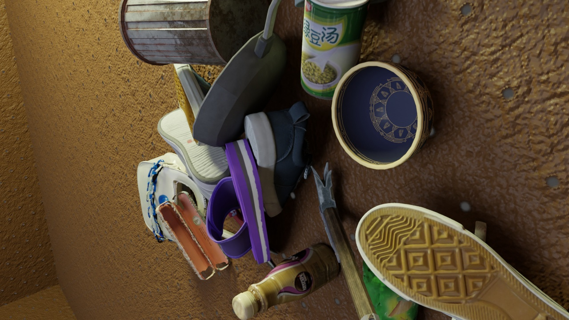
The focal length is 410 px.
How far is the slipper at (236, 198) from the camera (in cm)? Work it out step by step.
Edge pixels: (241, 139), (258, 263)
True size parallel to the image plane ≈ 18.8 cm
Apparent size = √((258 − 241)² + (263 − 139)²) = 125 px
Distance from the camera = focal length × true size / apparent size = 410 × 18.8 / 125 = 61.7 cm
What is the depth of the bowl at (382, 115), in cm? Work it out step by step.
Edge pixels: (382, 61), (382, 169)
True size parallel to the image plane ≈ 11.7 cm
Apparent size = 169 − 61 = 108 px
Distance from the camera = focal length × true size / apparent size = 410 × 11.7 / 108 = 44.4 cm
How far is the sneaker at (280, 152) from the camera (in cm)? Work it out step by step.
Edge pixels: (252, 113), (278, 214)
True size parallel to the image plane ≈ 14.9 cm
Apparent size = √((278 − 252)² + (214 − 113)²) = 104 px
Distance from the camera = focal length × true size / apparent size = 410 × 14.9 / 104 = 58.7 cm
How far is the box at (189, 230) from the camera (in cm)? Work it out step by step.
Edge pixels: (167, 201), (212, 276)
True size parallel to the image plane ≈ 18.2 cm
Apparent size = √((212 − 167)² + (276 − 201)²) = 87 px
Distance from the camera = focal length × true size / apparent size = 410 × 18.2 / 87 = 85.8 cm
